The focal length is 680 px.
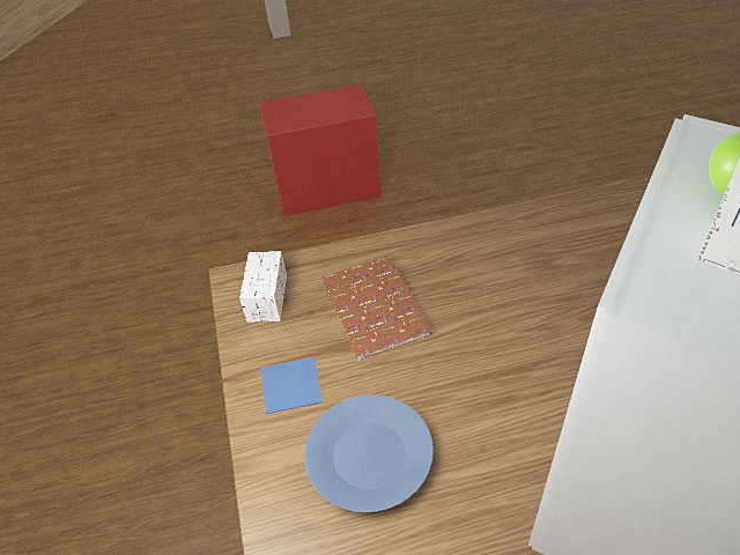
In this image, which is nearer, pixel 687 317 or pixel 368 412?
pixel 687 317

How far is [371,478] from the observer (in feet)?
3.611

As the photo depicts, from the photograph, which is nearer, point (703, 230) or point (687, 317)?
point (687, 317)

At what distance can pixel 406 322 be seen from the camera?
1.301 metres

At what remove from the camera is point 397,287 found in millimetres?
1362

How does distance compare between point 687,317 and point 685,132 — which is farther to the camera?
point 685,132

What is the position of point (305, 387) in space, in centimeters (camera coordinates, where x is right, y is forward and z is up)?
(-11.5, 122.7, -19.8)

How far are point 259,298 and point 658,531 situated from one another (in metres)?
0.783

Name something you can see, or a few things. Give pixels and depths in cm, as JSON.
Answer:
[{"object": "box", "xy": [264, 287], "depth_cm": 130.2}, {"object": "plate", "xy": [368, 453], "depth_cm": 113.0}, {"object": "book", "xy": [375, 308], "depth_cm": 132.9}]

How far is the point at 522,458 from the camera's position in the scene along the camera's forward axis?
1109mm

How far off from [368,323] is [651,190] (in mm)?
701

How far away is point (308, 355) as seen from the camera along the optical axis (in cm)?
127.8

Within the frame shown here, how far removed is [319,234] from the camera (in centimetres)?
269.4

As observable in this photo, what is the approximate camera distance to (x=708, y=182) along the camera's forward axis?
2.296 feet

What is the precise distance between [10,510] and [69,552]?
24.2cm

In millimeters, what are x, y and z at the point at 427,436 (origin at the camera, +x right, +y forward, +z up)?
(95, 1126, -264)

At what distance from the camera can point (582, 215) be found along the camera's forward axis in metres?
1.484

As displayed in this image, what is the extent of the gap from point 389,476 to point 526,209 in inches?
27.63
